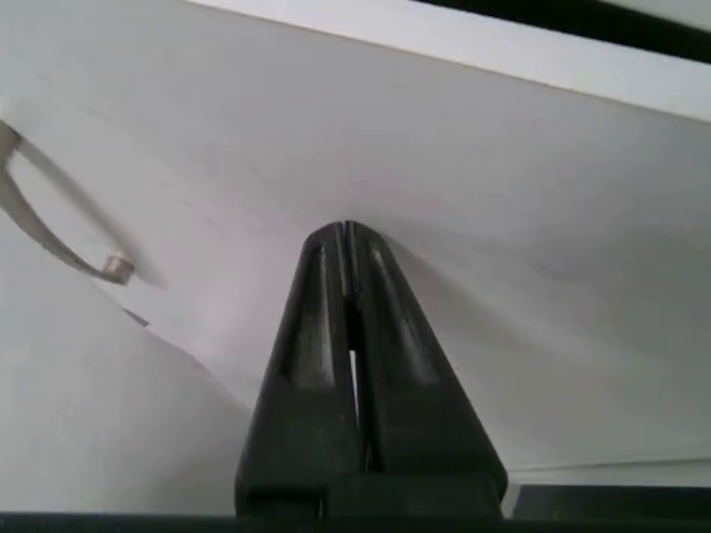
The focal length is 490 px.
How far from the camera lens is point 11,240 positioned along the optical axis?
2.836ft

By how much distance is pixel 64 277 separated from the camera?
2.746 ft

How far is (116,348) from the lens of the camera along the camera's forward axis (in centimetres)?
78.7

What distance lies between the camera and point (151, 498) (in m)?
0.720
